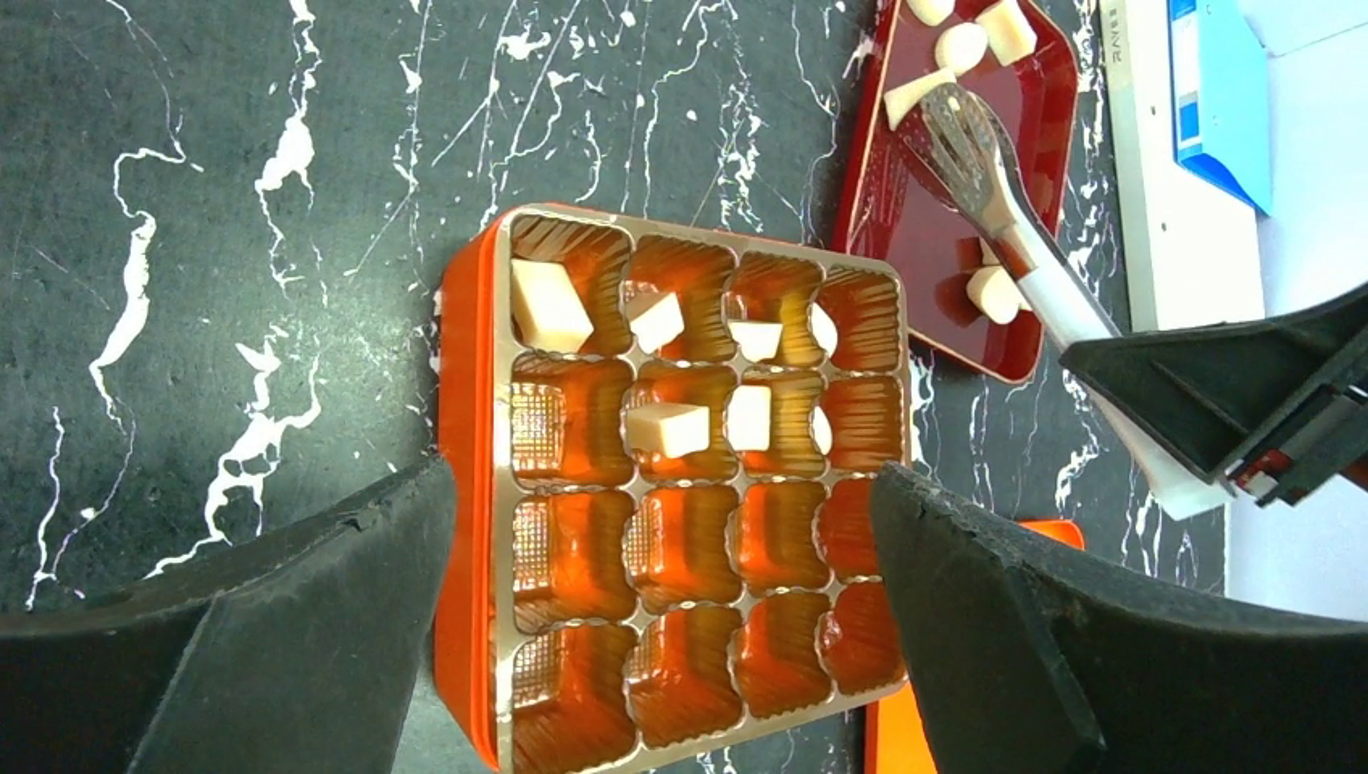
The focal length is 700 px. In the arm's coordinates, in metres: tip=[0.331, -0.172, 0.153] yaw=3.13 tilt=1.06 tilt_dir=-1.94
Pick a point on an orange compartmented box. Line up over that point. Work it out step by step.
Orange compartmented box: at (639, 616)
Spot straight below the gripper: (476, 465)
Error right in the picture ≈ 0.035 m
Error up in the picture ≈ -0.048 m
Picture right, in the arm's axes = (cos(yaw), sin(yaw)) = (cos(3.13), sin(3.13)) = (-1.000, 0.012)
Picture up, in the arm's axes = (-sin(yaw), cos(yaw)) = (-0.012, -1.000)
Move = error right × picture right + error up × picture up = 0.035 × (-1.000, 0.012) + (-0.048) × (-0.012, -1.000) = (-0.034, 0.048) m
Goal = tip + move = (0.331, -0.172) + (-0.034, 0.048) = (0.297, -0.124) m
Length of the move = √((-0.034)² + 0.048²) = 0.059 m
Lined up already (within 0.02 m)? 0.059 ≥ 0.02, so no
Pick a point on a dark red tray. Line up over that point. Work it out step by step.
Dark red tray: at (899, 229)
Spot straight below the gripper: (476, 465)
Error right in the picture ≈ 0.229 m
Error up in the picture ≈ 0.128 m
Picture right, in the arm's axes = (cos(yaw), sin(yaw)) = (cos(3.13), sin(3.13)) = (-1.000, 0.012)
Picture up, in the arm's axes = (-sin(yaw), cos(yaw)) = (-0.012, -1.000)
Move = error right × picture right + error up × picture up = 0.229 × (-1.000, 0.012) + 0.128 × (-0.012, -1.000) = (-0.231, -0.125) m
Goal = tip + move = (0.331, -0.172) + (-0.231, -0.125) = (0.100, -0.297) m
Length of the move = √((-0.231)² + (-0.125)²) = 0.263 m
Lined up already (within 0.02 m)? 0.263 ≥ 0.02, so no
